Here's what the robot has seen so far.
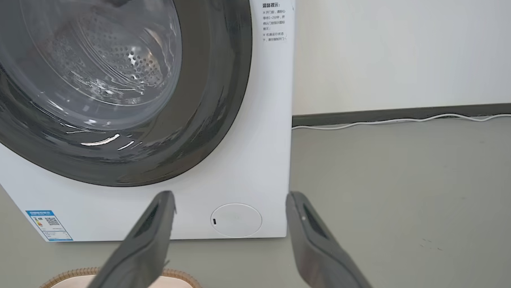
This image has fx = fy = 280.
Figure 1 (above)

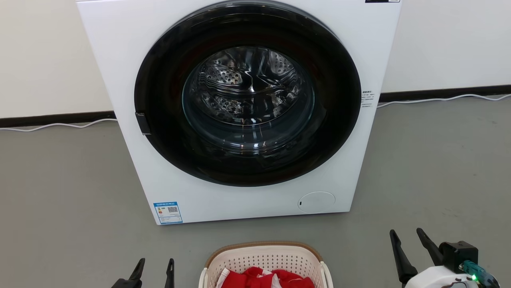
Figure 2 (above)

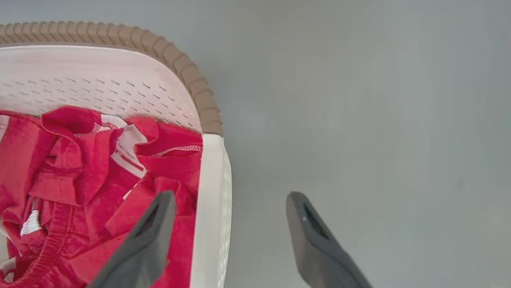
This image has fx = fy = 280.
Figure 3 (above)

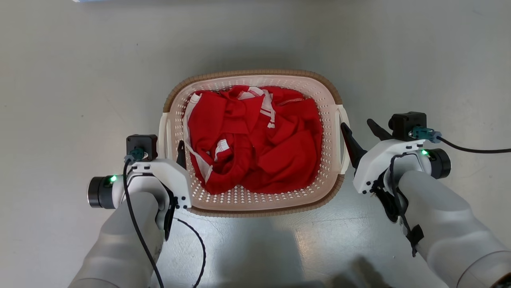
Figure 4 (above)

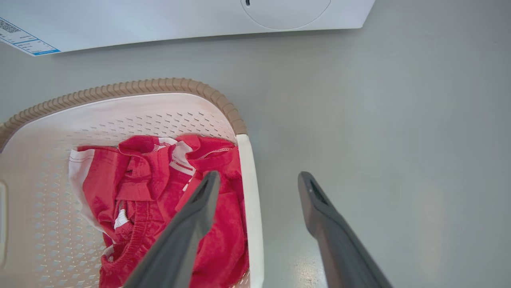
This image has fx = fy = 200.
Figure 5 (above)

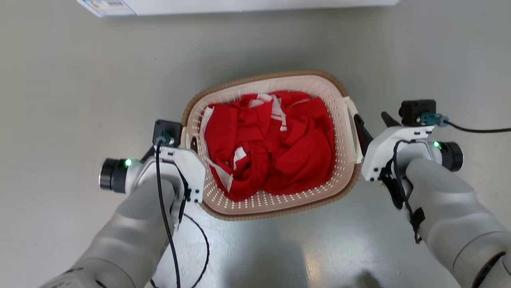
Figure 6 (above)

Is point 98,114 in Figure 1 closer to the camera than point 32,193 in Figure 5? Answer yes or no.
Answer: no
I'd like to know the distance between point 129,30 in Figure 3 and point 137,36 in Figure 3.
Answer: approximately 0.5 cm
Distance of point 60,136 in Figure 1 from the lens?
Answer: approximately 42.9 cm
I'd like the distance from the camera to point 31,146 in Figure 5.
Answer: approximately 16.4 cm
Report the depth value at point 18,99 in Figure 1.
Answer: approximately 41.0 cm
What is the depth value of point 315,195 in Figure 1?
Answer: approximately 66.5 cm
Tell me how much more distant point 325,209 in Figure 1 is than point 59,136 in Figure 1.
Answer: approximately 19.4 cm
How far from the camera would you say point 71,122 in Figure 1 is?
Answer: approximately 43.0 cm
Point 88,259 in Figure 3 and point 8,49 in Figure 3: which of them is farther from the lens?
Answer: point 88,259 in Figure 3
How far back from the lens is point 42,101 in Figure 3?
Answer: approximately 19.8 cm
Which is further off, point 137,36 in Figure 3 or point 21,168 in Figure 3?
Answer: point 21,168 in Figure 3
